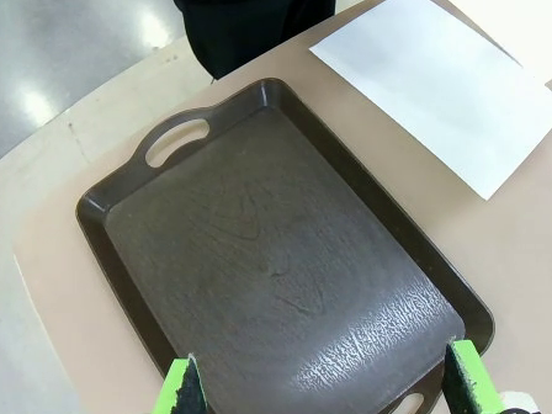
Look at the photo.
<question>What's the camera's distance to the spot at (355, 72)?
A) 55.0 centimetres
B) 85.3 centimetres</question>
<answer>A</answer>
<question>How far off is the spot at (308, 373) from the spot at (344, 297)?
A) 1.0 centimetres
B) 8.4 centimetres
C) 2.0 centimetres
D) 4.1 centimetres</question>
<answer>B</answer>
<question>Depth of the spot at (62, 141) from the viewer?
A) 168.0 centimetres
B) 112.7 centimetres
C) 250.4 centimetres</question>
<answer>A</answer>
